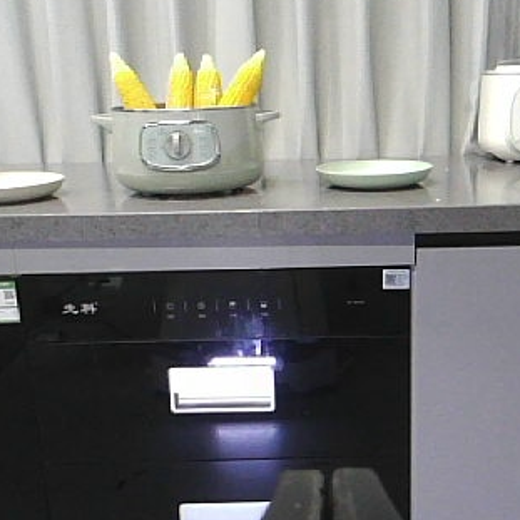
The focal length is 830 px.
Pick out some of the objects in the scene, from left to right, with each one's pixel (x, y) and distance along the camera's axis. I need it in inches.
1. yellow corn cob: [134, 94]; 52.9 in
2. yellow corn cob: [181, 77]; 55.7 in
3. gray cooking pot: [204, 149]; 49.5 in
4. yellow corn cob: [208, 92]; 55.4 in
5. yellow corn cob: [244, 87]; 52.5 in
6. white plate: [375, 174]; 51.6 in

